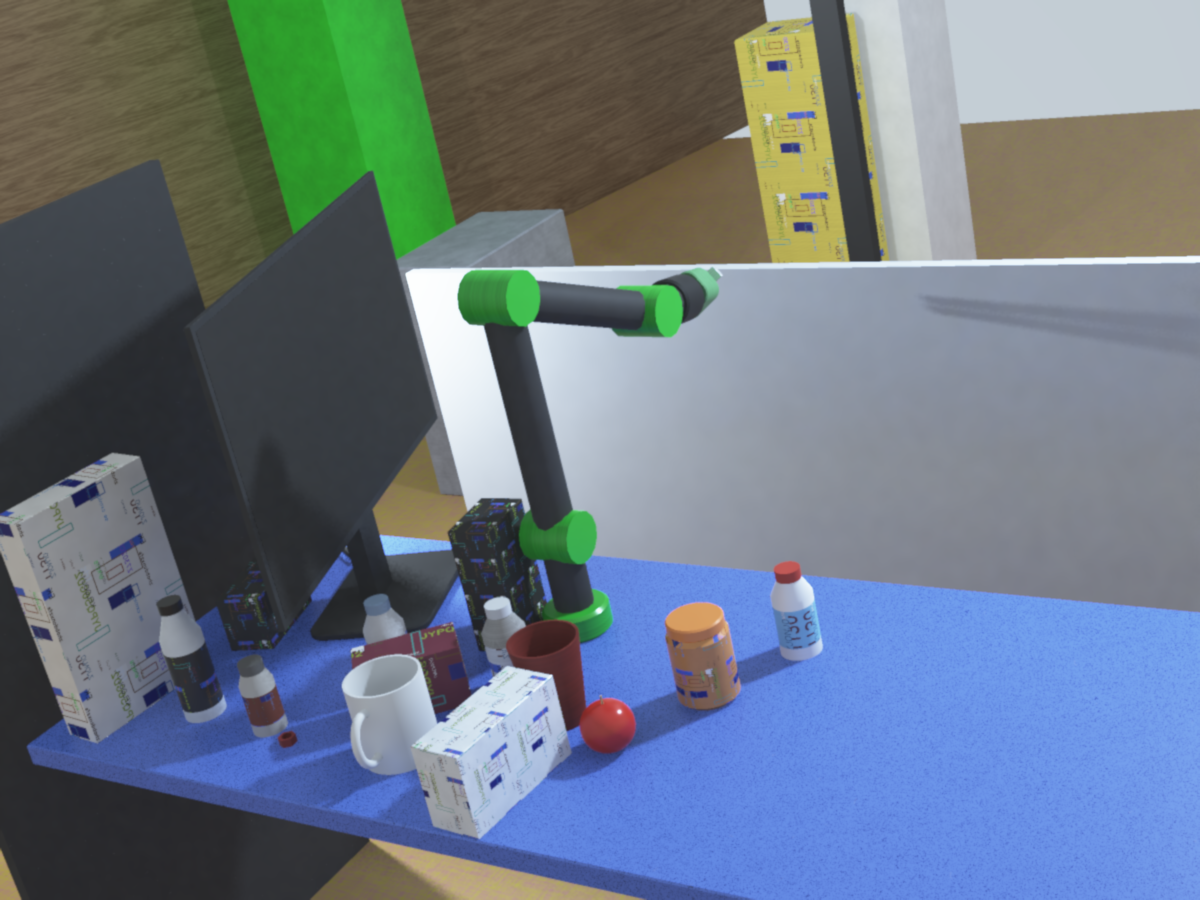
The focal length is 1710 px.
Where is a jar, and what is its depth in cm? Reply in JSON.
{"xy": [701, 656], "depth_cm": 186.4}
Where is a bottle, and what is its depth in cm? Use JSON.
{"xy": [189, 662], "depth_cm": 207.8}
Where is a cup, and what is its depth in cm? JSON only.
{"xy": [554, 660], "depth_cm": 187.1}
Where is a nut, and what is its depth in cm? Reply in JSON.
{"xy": [287, 739], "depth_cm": 200.8}
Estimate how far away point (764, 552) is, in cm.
260.6
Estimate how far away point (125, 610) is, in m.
2.130
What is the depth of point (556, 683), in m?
1.885
